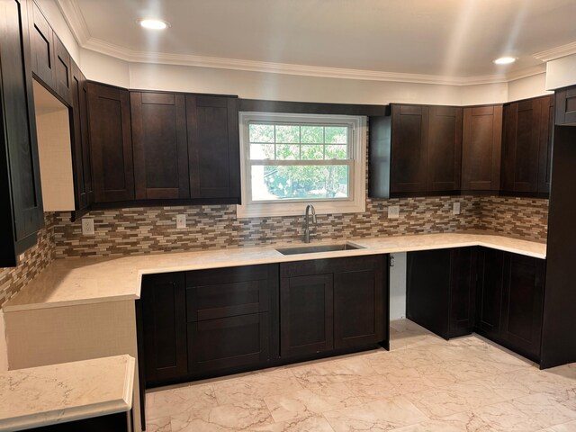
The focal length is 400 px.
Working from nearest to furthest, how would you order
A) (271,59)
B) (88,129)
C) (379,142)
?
(88,129) → (271,59) → (379,142)

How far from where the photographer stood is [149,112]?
9.27 ft

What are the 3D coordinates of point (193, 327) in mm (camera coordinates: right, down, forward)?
(-658, 771, 2770)

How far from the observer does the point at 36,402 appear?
45.0 inches

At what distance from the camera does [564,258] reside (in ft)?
9.82

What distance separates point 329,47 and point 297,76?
571 millimetres

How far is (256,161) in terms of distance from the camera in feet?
11.3

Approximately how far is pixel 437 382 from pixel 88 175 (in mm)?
2729

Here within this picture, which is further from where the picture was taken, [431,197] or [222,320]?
[431,197]

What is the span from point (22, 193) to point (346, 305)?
244 centimetres

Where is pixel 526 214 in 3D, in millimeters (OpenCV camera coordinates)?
(2181, -12, 3646)

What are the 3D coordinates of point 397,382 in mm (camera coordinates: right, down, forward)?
(775, 1177, 2832)

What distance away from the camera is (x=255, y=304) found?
2.91 m

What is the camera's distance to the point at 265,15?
7.27 feet

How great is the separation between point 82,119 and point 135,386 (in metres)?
1.55

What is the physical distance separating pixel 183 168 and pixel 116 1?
1.16 m

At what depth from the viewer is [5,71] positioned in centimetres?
112

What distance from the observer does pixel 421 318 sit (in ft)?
12.7

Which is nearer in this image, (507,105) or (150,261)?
(150,261)

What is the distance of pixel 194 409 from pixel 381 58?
2808mm

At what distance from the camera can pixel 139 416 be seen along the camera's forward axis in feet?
7.31

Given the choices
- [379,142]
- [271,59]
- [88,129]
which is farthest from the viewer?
[379,142]
